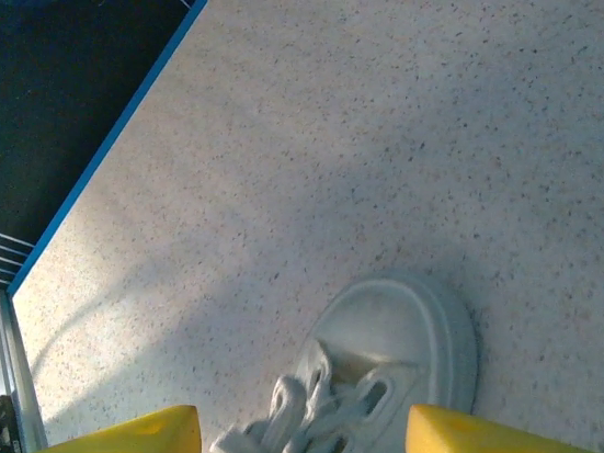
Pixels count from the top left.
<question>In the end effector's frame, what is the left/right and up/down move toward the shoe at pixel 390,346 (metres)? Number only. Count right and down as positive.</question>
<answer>0.043, 0.053</answer>
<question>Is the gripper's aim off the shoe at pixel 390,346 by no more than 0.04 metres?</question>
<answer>no</answer>
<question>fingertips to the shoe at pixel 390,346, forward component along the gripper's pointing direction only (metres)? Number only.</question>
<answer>0.101</answer>
